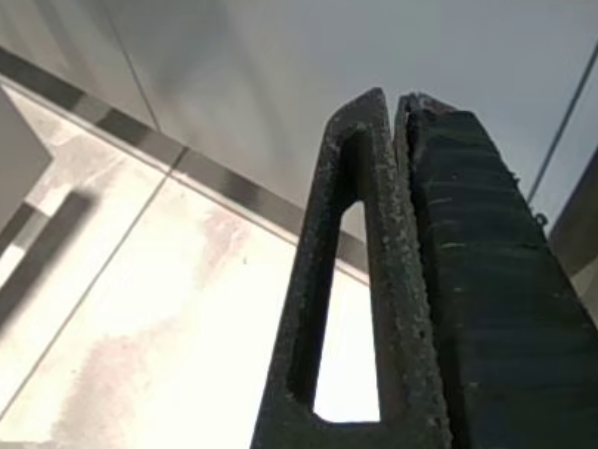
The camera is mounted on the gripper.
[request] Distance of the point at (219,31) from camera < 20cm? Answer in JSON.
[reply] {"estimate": false}
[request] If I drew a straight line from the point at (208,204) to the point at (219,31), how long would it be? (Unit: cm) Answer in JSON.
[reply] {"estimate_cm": 35.2}
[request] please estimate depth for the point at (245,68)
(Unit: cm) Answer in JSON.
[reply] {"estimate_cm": 61.8}
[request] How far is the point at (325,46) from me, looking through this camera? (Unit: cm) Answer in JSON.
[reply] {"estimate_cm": 53.6}
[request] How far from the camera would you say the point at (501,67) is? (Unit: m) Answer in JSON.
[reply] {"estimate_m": 0.463}
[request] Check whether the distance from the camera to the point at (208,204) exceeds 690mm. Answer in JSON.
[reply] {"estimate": true}
